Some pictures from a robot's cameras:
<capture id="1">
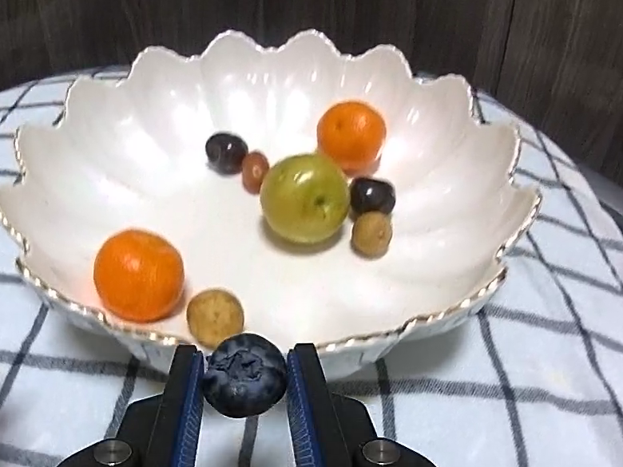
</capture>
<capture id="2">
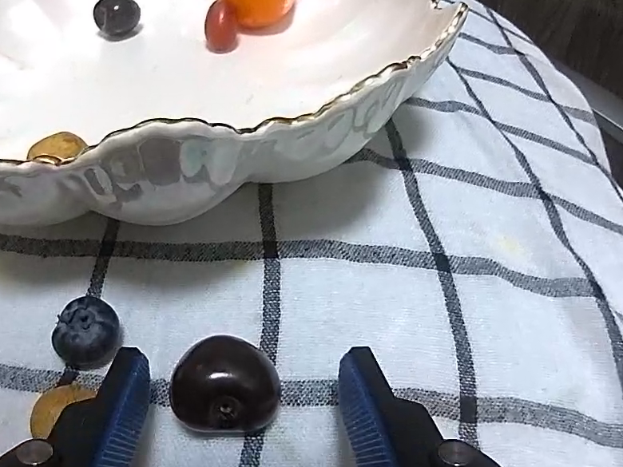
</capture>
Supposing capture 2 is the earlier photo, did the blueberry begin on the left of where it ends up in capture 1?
yes
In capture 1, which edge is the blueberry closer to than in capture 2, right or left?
right
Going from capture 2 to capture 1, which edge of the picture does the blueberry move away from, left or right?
left
